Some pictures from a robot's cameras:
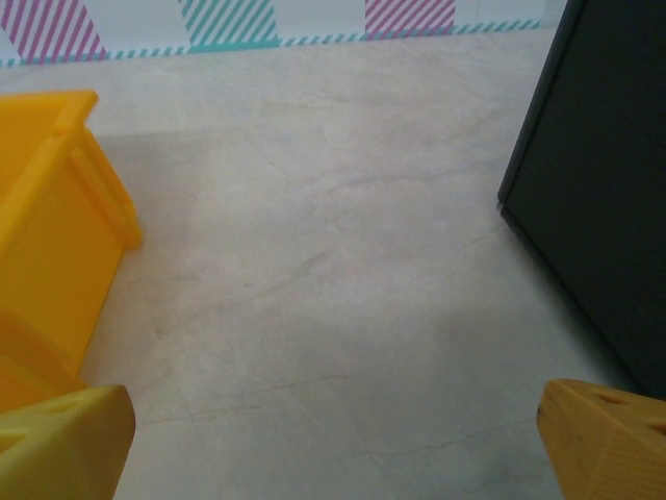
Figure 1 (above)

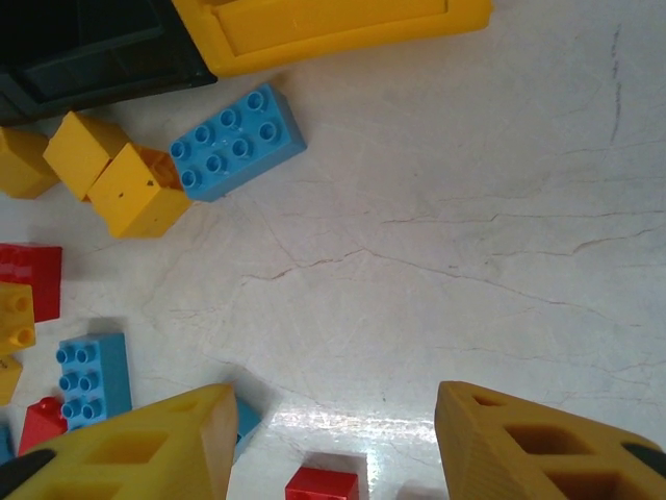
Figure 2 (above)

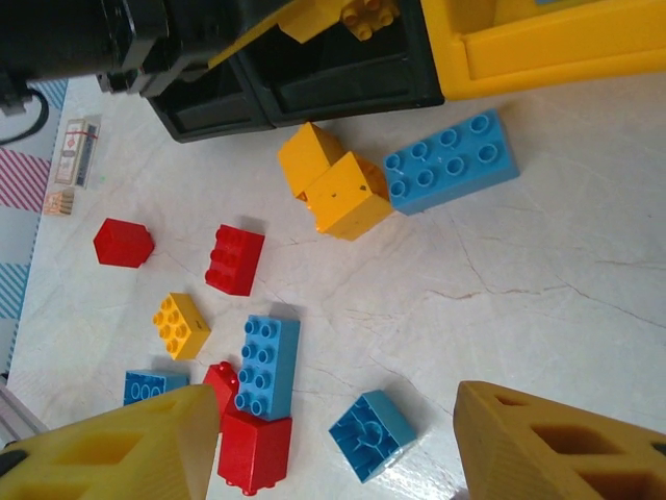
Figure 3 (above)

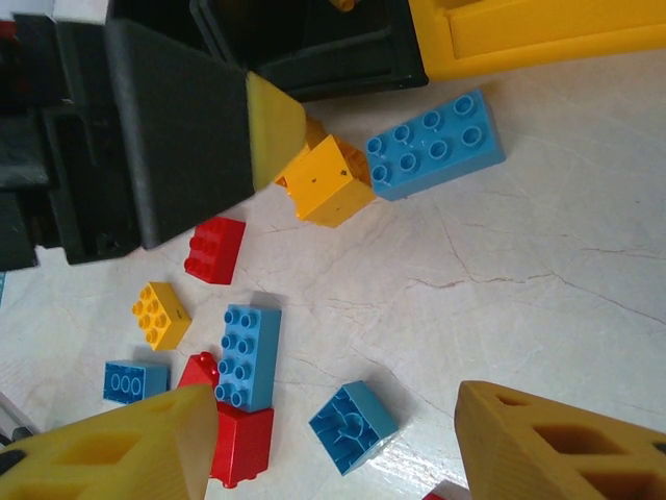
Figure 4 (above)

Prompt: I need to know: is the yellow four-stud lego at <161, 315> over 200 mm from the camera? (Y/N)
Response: Y

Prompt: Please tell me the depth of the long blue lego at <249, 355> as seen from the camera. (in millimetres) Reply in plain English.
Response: The camera is 256 mm from the long blue lego at <249, 355>.

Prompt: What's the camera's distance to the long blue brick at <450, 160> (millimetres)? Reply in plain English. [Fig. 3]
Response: That's 202 mm.

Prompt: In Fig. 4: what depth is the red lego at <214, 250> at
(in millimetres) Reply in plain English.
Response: Close to 287 mm.

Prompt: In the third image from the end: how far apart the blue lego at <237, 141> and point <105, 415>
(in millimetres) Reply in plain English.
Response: 174 mm

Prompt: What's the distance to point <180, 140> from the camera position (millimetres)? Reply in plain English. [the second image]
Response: That's 207 mm.

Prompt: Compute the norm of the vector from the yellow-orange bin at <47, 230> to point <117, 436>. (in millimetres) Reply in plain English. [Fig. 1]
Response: It's about 113 mm.

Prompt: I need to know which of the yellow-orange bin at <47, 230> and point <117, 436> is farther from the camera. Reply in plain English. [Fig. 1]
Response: the yellow-orange bin at <47, 230>

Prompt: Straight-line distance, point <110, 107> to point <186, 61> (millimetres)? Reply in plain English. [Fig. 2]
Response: The distance is about 92 mm.

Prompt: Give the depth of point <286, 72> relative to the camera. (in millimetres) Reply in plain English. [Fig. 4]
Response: Looks like 235 mm.

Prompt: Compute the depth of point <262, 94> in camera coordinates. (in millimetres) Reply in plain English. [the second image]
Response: Point <262, 94> sits about 189 mm away.

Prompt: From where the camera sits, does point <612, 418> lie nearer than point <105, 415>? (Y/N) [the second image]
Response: Y

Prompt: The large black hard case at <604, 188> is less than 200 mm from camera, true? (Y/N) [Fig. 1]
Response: Y

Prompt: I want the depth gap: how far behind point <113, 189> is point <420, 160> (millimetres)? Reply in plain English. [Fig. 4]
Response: That's about 84 mm.

